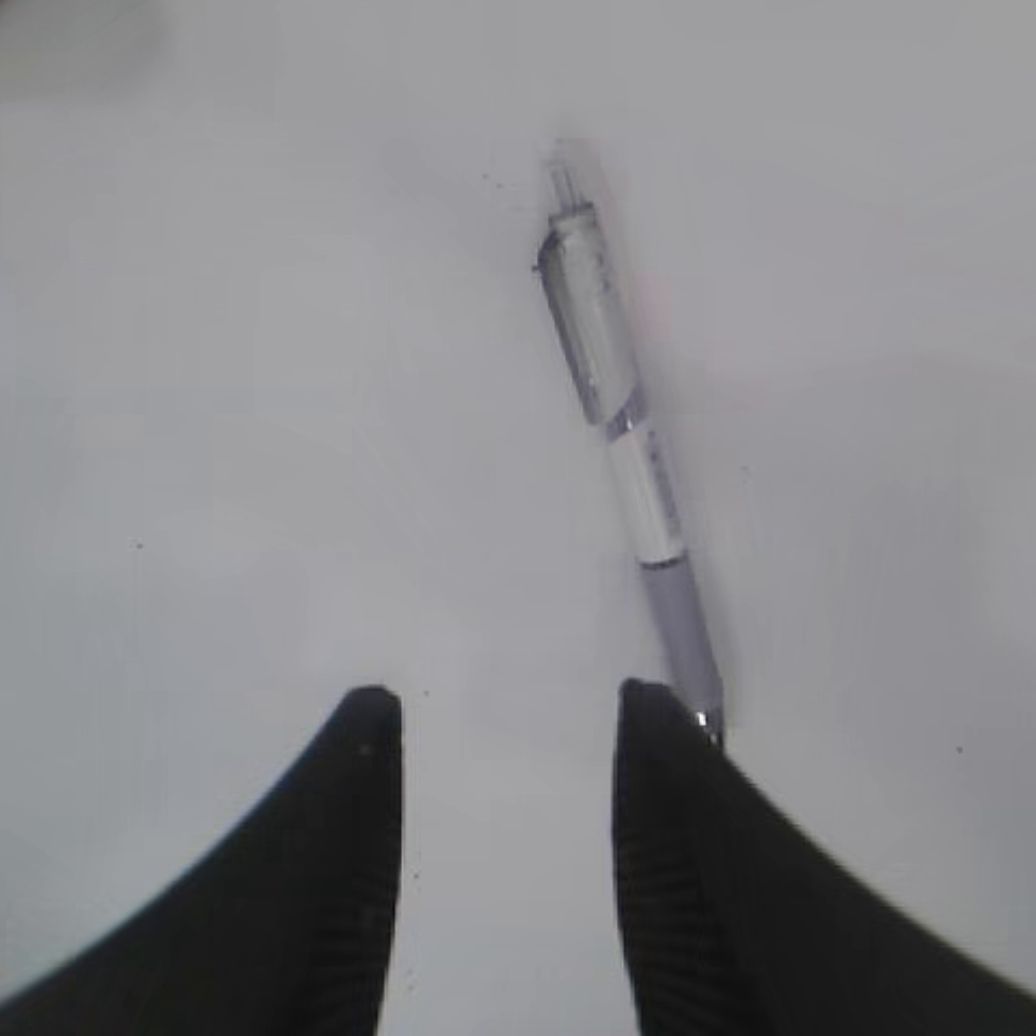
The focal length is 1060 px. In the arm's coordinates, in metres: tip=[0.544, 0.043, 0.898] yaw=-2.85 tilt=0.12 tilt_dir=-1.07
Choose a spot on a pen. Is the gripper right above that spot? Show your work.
Pen: at (631, 443)
Where the gripper would land: (516, 472)
Offset right in the image ≈ 0.026 m
Offset up in the image ≈ 0.009 m
Image right, in the arm's axes = (cos(yaw), sin(yaw)) = (cos(-2.85), sin(-2.85)) = (-0.958, -0.287)
Image up, in the arm's axes = (-sin(yaw), cos(yaw)) = (0.287, -0.958)
Move = offset right * image right + offset up * image up = 0.026 * (-0.958, -0.287) + 0.009 * (0.287, -0.958) = (-0.022, -0.016) m
Target = tip + move = (0.544, 0.043) + (-0.022, -0.016) = (0.522, 0.027) m
Distance to move = sqrt((-0.022)^2 + (-0.016)^2) = 0.027 m
Lined up (within 0.02 m)? 0.027 >= 0.02, so no
